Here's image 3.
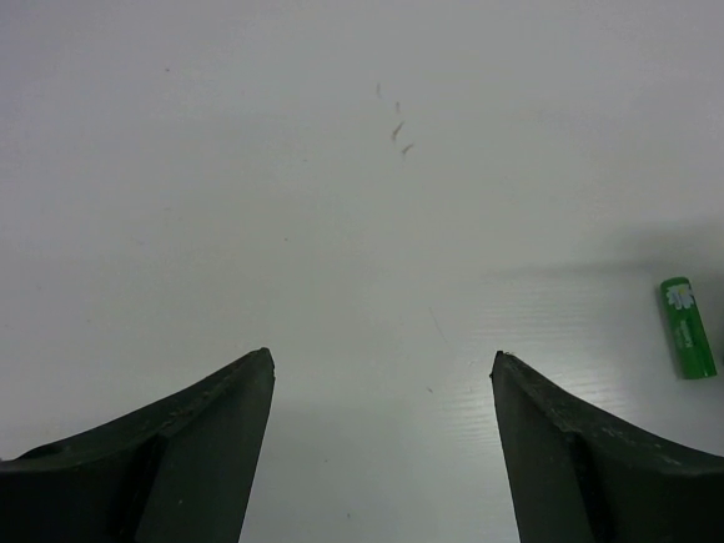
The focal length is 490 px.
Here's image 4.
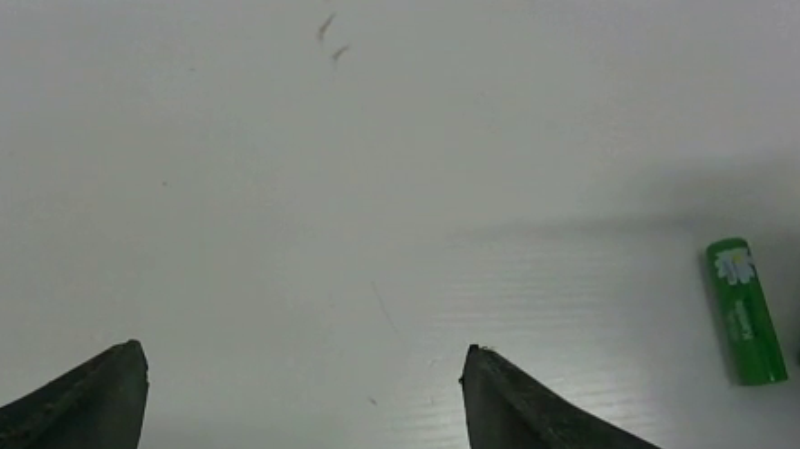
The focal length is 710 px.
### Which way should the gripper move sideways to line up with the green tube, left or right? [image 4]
right

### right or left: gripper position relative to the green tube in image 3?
left

